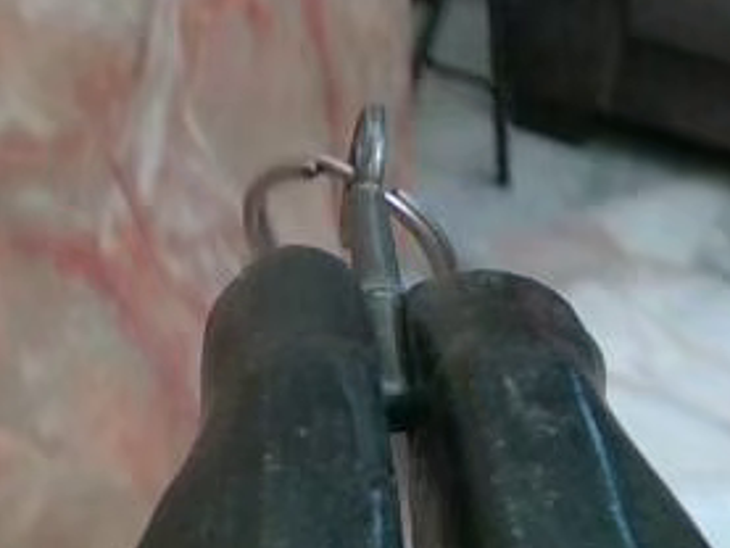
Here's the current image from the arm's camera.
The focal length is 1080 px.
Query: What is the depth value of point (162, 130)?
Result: 610 millimeters
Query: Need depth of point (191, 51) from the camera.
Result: 617 millimeters
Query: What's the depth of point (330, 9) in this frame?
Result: 759 millimeters
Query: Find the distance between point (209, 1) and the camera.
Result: 621 millimeters
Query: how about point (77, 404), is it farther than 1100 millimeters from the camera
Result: no
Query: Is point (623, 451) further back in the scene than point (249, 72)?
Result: no
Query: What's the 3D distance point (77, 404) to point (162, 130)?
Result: 164 millimeters
